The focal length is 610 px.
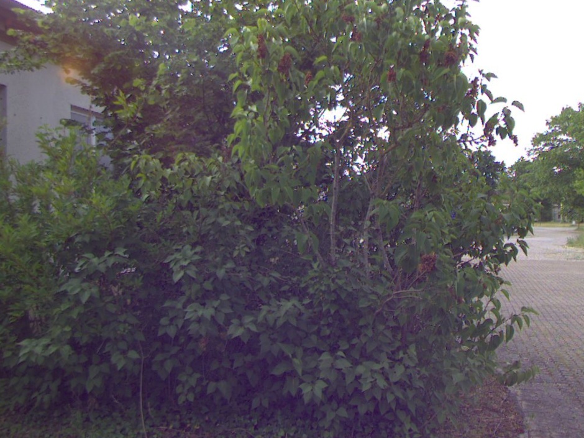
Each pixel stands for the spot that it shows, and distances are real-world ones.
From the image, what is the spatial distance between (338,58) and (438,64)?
1.74 ft

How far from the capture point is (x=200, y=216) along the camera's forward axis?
419cm

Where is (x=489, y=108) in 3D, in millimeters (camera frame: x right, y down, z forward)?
(1001, -539, 3070)

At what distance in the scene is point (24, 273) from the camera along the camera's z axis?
4.10 meters

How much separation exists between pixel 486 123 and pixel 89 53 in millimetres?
4710

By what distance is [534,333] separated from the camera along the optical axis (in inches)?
332

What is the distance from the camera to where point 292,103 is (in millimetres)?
3361

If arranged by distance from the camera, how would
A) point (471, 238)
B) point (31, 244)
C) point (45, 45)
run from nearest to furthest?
point (471, 238) < point (31, 244) < point (45, 45)

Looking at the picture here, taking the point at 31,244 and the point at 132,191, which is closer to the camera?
the point at 132,191

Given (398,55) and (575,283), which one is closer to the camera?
(398,55)

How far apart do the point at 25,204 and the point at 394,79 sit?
8.66 ft

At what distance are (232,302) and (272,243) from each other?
71 cm

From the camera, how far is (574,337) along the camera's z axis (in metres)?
8.23

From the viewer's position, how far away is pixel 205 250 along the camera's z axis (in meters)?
4.24

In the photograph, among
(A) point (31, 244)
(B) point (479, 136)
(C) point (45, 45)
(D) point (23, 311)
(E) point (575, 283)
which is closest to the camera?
(B) point (479, 136)

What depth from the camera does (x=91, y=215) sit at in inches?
154

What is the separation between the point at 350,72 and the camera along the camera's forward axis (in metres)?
3.41

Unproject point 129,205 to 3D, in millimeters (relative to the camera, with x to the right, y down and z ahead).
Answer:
(-1120, -90, 4245)

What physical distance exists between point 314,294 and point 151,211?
1681mm

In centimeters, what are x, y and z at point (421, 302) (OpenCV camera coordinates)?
(76, 47, 357)

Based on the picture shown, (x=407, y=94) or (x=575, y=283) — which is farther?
(x=575, y=283)

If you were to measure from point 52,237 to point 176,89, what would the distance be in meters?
1.40

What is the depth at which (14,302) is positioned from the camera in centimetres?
400
